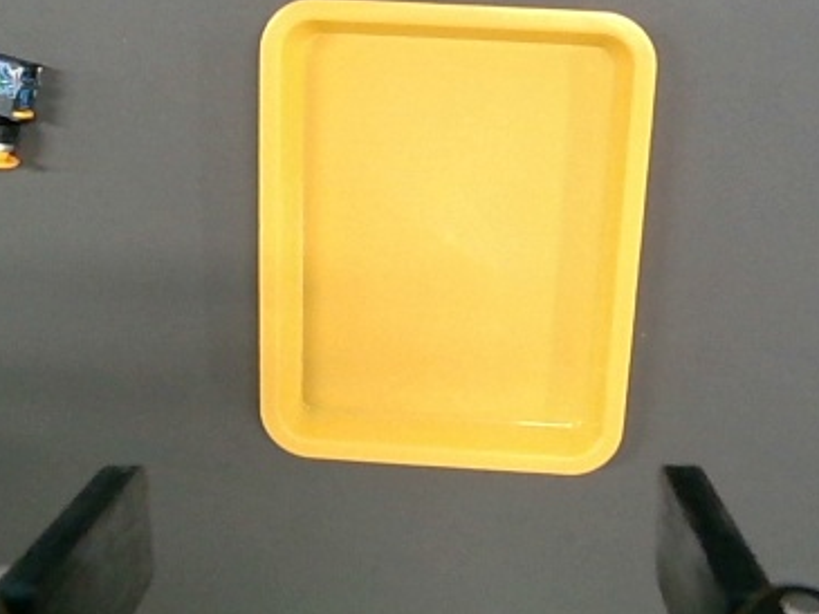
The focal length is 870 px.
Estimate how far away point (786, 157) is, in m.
0.612
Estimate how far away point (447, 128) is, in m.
0.619
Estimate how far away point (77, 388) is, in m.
0.676
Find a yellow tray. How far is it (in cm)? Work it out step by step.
Position in the image: (454, 149)
Endpoints: (438, 464), (460, 7)
Span in pixels = √((460 − 438)² + (464 − 7)²) = 458 px
Actual span ≈ 33.4 cm
Depth = focal length × actual span / span in pixels = 870 × 33.4 / 458 = 63.4 cm
